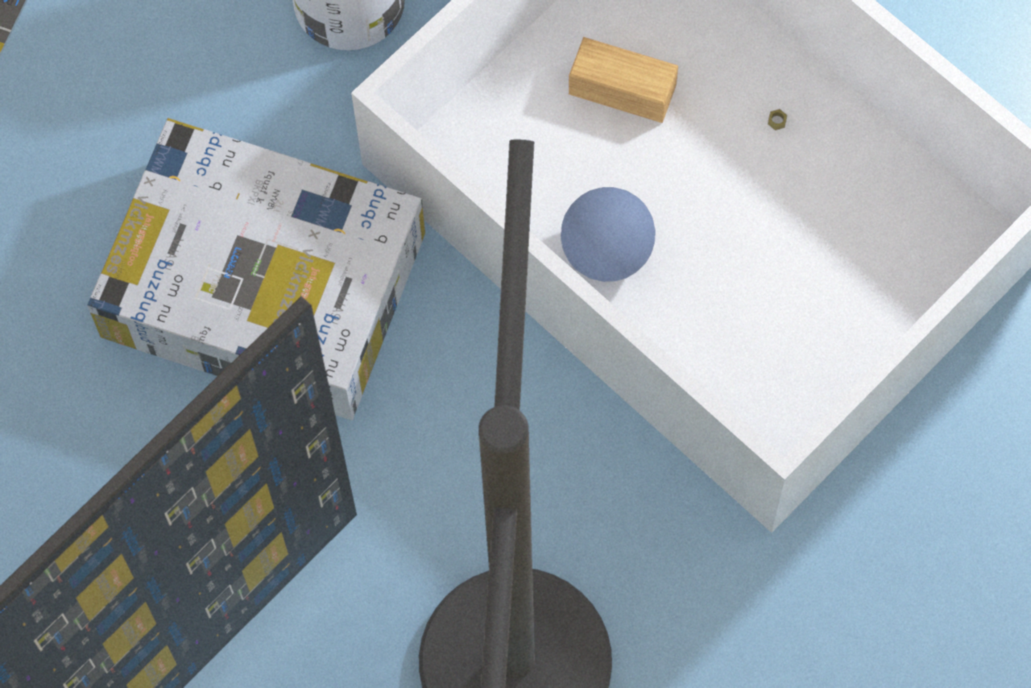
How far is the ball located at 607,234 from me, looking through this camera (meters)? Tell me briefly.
Seen from the camera, the ball located at 607,234 lies at a depth of 2.00 m.
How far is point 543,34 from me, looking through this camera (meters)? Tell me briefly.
Seen from the camera, point 543,34 lies at a depth of 2.12 m.
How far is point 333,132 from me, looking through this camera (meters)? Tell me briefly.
Seen from the camera, point 333,132 lies at a depth of 2.10 m.
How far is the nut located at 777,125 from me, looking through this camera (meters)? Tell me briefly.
Seen from the camera, the nut located at 777,125 lies at a depth of 2.09 m.
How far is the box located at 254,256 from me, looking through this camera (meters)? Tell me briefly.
Seen from the camera, the box located at 254,256 lies at a depth of 2.00 m.
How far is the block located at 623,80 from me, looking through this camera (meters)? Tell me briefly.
Seen from the camera, the block located at 623,80 lies at a depth of 2.07 m.
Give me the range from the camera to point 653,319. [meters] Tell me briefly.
In camera coordinates, point 653,319 has a depth of 2.04 m.
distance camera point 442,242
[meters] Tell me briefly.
Relative to the camera, point 442,242 sits at a depth of 2.07 m.
